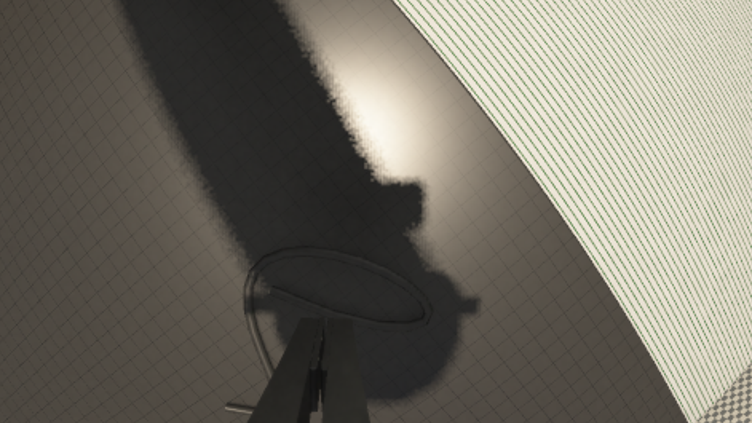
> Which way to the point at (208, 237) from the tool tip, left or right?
Left.
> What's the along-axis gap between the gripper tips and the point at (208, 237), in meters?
Roughly 0.114 meters.
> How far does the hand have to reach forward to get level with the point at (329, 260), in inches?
Roughly 4.4 inches.
